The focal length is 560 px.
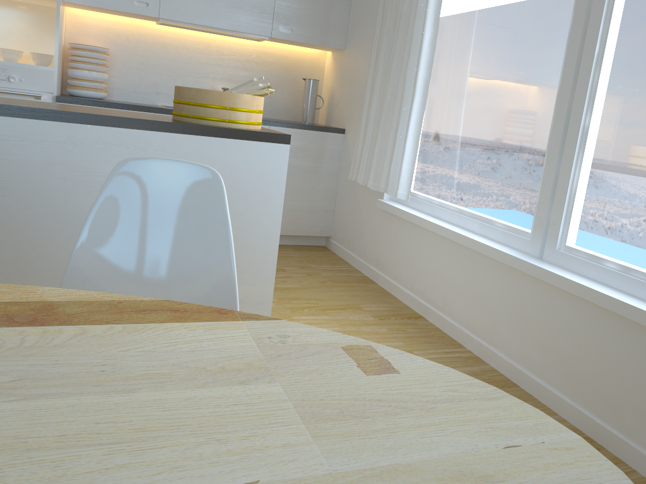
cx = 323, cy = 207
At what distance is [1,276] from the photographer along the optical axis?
6.43 ft

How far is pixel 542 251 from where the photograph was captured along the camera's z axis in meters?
2.44

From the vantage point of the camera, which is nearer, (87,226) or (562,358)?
(87,226)

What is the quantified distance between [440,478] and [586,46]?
217 cm

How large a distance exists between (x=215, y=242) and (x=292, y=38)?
3.16 m

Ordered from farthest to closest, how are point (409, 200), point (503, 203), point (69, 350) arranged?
point (409, 200) > point (503, 203) > point (69, 350)

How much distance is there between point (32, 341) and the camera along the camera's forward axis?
2.31 ft

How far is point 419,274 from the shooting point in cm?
320

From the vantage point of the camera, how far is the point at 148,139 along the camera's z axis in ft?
6.71

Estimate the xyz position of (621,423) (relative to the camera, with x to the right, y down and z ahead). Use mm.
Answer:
(1043, 760, 1954)

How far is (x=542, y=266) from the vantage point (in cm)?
230

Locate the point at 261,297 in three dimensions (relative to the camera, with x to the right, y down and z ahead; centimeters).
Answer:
(-26, 38, 234)

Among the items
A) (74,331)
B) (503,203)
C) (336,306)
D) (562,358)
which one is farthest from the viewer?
(336,306)

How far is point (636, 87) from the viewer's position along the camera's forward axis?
2073 millimetres

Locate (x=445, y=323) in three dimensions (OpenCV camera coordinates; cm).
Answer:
(64, 61, 293)

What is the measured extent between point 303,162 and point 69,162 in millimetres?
2359

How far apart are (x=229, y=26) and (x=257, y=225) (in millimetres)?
2249

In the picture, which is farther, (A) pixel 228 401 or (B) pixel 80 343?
(B) pixel 80 343

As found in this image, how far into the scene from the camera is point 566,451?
606 mm

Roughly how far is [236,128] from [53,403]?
1679mm

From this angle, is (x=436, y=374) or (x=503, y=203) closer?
(x=436, y=374)

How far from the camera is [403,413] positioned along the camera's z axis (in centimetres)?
64

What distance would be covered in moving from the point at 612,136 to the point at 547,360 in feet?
3.05
